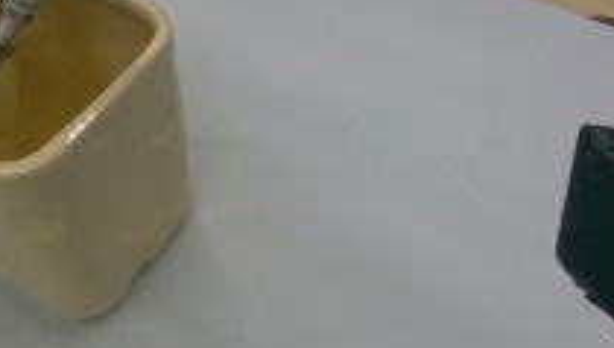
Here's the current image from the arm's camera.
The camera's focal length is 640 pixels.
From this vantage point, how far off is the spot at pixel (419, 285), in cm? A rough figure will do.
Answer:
About 27 cm
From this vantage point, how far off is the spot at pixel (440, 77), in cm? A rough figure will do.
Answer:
About 34 cm
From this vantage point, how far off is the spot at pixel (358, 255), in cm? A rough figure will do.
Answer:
About 28 cm
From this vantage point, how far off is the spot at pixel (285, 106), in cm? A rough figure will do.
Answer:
About 32 cm
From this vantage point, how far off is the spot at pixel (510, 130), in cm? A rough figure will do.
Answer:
About 32 cm
